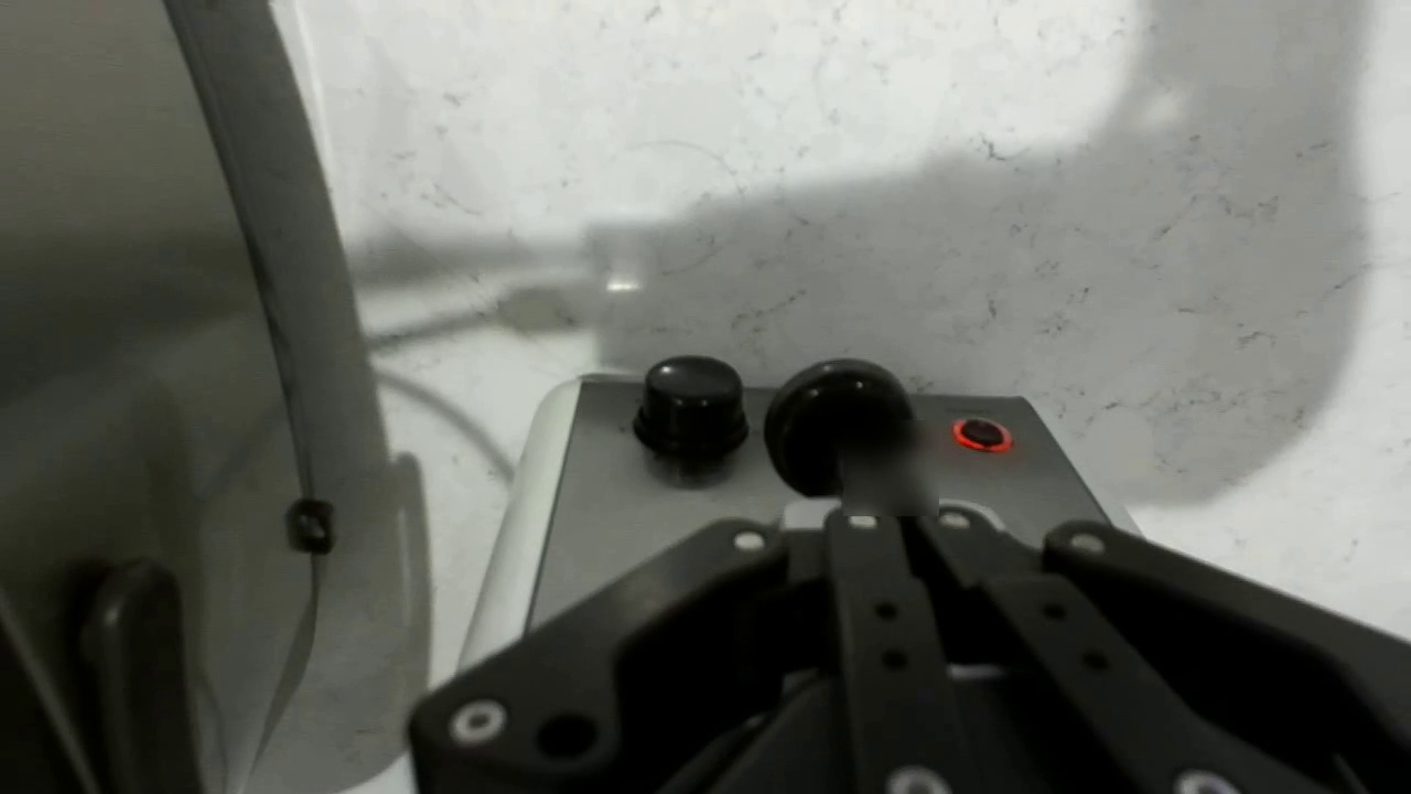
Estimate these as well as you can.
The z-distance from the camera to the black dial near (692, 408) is 196 mm.
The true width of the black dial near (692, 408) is 27 mm.
